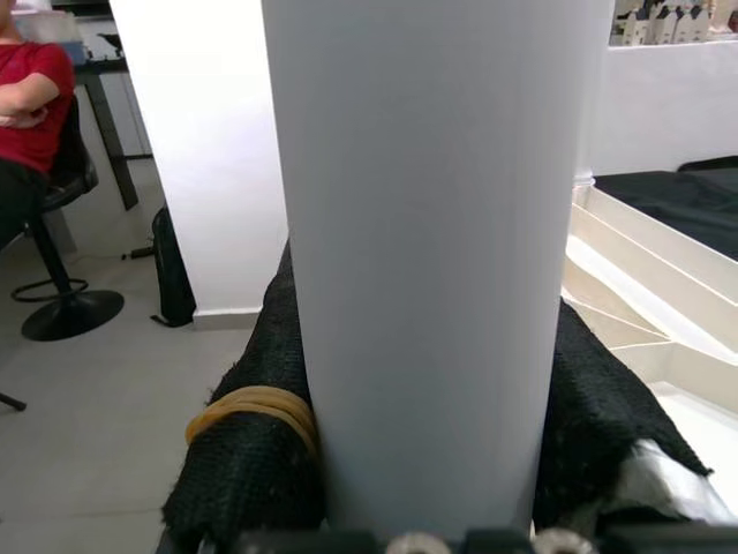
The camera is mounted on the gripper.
Question: Which object lies further away from the lens, point (x=291, y=358) or point (x=662, y=277)?
(A) point (x=662, y=277) (B) point (x=291, y=358)
Answer: (A)

Question: between point (x=675, y=270) and point (x=468, y=397) which is further from camera
(A) point (x=675, y=270) (B) point (x=468, y=397)
Answer: (A)

Question: What's the distance to point (x=441, y=74) from the camera position?
(A) 2.7 cm (B) 5.2 cm
Answer: (B)

Question: Could you check if point (x=408, y=521) is closer to the camera than 3.5 cm?
(A) Yes (B) No
Answer: (B)

Question: what is distance of point (x=306, y=346) to the camera
(A) 19.3 cm (B) 10.8 cm (C) 6.1 cm
Answer: (C)

